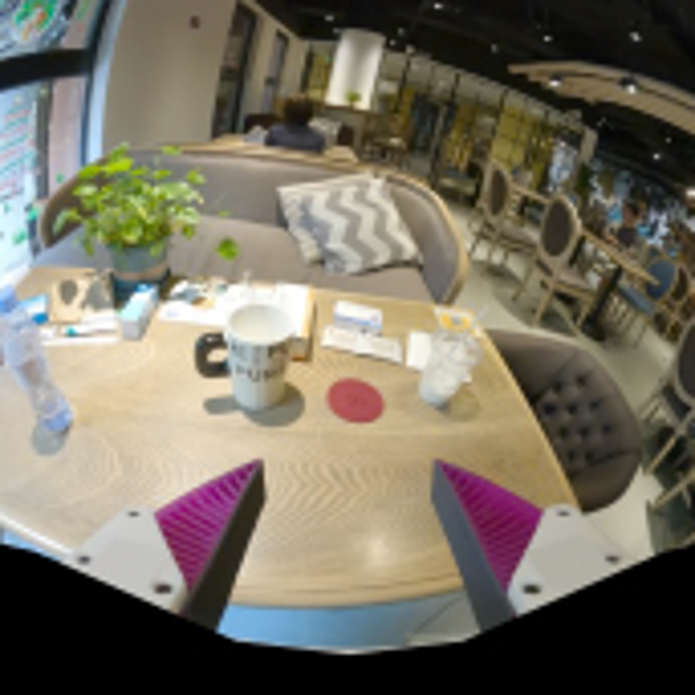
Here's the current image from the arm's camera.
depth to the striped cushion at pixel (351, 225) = 133.1cm
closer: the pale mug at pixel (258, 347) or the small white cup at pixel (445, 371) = the pale mug
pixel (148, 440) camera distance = 40.7cm
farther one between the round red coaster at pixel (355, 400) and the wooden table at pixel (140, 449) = the round red coaster
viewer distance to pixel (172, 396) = 47.5cm
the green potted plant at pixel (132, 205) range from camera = 50.2cm
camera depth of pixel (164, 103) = 183.6cm
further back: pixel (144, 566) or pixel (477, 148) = pixel (477, 148)
